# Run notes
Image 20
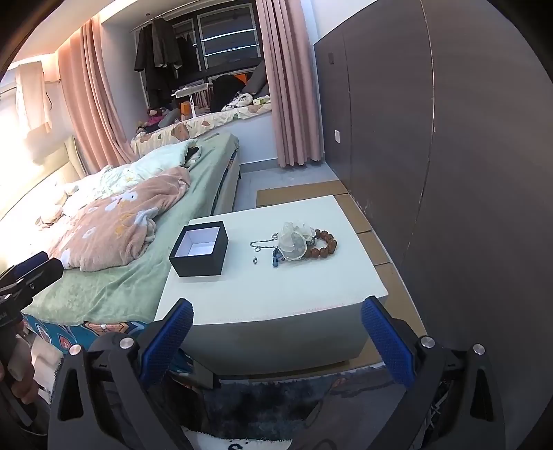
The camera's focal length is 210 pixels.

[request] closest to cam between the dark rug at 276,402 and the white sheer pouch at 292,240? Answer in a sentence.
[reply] Depth-wise, of the dark rug at 276,402 and the white sheer pouch at 292,240, the nearer is the white sheer pouch.
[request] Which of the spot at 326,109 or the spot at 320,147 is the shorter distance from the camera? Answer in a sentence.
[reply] Of the spot at 326,109 and the spot at 320,147, nearest the camera position is the spot at 326,109.
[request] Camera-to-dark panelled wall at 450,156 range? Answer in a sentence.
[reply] The camera sees the dark panelled wall at 450,156 at a depth of 17.2 inches.
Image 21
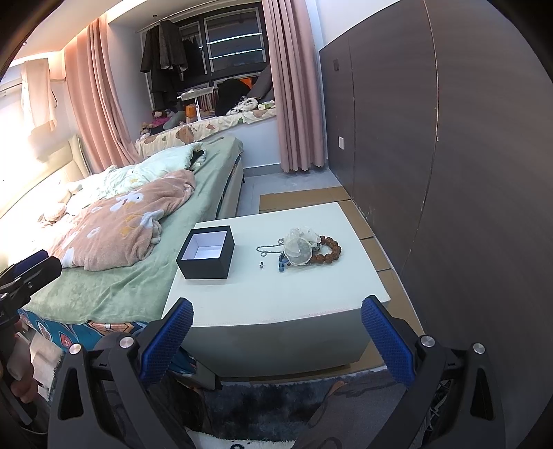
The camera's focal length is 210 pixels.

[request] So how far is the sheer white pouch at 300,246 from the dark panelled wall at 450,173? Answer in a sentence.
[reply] A string stretched from the sheer white pouch at 300,246 to the dark panelled wall at 450,173 would measure 21.0 inches.
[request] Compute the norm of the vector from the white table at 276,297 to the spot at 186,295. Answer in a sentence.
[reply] Taking depth into account, the white table at 276,297 and the spot at 186,295 are 7.8 inches apart.
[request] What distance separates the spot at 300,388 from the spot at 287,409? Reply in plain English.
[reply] Straight-line distance, the spot at 300,388 to the spot at 287,409: 3.7 inches.
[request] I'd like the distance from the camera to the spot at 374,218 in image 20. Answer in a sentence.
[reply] From where the picture was taken, the spot at 374,218 in image 20 is about 43.5 inches away.
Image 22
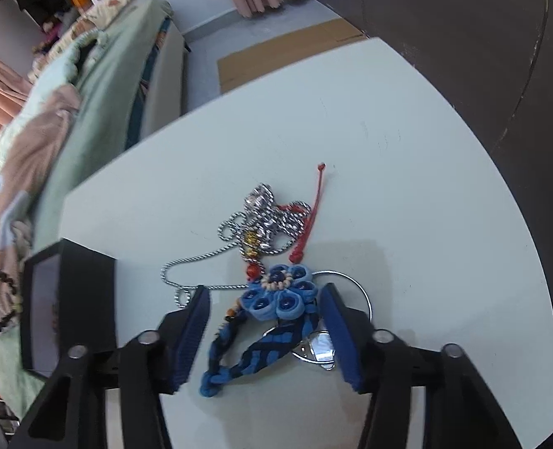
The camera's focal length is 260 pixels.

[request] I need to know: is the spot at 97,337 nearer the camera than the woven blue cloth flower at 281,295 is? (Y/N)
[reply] N
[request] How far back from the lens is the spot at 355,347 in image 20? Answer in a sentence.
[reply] The spot at 355,347 in image 20 lies at roughly 18.8 inches from the camera.
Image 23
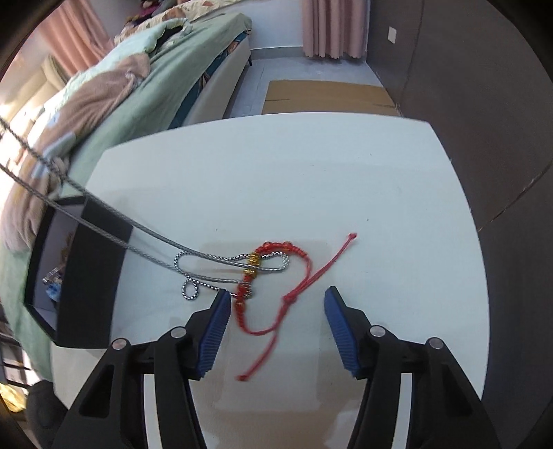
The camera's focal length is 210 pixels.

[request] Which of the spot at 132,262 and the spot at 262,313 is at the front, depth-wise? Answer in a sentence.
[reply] Between the spot at 132,262 and the spot at 262,313, the one that comes first in depth is the spot at 262,313.
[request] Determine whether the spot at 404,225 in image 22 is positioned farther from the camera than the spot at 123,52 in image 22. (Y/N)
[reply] N
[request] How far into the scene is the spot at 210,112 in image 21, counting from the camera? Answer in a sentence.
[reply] The spot at 210,112 in image 21 appears at a camera distance of 83.5 inches.
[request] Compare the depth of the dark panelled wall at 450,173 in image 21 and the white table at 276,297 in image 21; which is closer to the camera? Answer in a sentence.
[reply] Checking the dark panelled wall at 450,173 in image 21 against the white table at 276,297 in image 21, the one with less depth is the white table.
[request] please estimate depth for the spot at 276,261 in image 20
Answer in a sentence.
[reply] The distance between the lens and the spot at 276,261 in image 20 is 17.3 inches.
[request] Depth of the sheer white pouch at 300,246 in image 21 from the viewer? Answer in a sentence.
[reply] The sheer white pouch at 300,246 in image 21 is at a depth of 17.1 inches.
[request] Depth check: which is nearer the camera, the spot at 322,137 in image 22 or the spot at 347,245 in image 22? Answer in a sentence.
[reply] From the camera's viewpoint, the closer of the spot at 322,137 in image 22 and the spot at 347,245 in image 22 is the spot at 347,245 in image 22.
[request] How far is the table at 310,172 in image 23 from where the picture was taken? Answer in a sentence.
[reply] From the lens, the table at 310,172 in image 23 is about 6.4 inches away.
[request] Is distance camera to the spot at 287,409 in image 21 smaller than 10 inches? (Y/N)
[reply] N
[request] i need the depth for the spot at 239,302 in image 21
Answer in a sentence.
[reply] Measured from the camera, the spot at 239,302 in image 21 is 15.4 inches away.
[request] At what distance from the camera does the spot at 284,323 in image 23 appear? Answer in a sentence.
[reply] Measured from the camera, the spot at 284,323 in image 23 is 4.8 inches away.
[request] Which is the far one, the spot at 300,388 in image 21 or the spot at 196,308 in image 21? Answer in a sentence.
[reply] Of the spot at 300,388 in image 21 and the spot at 196,308 in image 21, the one farther from the camera is the spot at 300,388 in image 21.
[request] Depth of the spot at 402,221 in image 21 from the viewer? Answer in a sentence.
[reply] The depth of the spot at 402,221 in image 21 is 32.5 inches.
